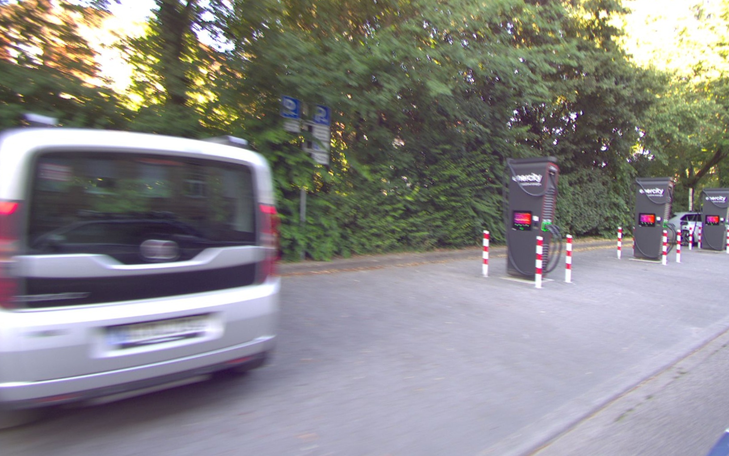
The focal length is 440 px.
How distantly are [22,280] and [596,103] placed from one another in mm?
17242

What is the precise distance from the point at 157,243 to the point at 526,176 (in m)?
7.36

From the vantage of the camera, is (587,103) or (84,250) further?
(587,103)

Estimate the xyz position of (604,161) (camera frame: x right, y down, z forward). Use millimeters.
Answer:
(10124, -2685, 18144)

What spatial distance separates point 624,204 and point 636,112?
4187mm

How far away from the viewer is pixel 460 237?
12666 millimetres

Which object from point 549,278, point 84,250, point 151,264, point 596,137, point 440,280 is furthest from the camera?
point 596,137

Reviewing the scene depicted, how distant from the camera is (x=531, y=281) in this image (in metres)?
8.33

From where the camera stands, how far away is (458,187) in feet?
40.4

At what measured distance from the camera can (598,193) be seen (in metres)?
17.6

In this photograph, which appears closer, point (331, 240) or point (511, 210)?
point (511, 210)

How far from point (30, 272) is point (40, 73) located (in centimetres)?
618

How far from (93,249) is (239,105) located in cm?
654

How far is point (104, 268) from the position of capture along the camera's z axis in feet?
8.74

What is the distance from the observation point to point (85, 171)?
2631 mm

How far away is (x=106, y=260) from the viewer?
269 centimetres

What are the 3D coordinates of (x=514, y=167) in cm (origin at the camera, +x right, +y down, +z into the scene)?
(303, -117, 875)

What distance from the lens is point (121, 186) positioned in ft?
9.12

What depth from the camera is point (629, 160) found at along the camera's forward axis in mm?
18823

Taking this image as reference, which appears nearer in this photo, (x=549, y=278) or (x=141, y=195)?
(x=141, y=195)

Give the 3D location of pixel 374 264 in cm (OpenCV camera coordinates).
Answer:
(23, 75, 955)

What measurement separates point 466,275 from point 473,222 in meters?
4.21

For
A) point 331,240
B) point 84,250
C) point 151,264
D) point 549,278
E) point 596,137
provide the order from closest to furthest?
point 84,250 → point 151,264 → point 549,278 → point 331,240 → point 596,137
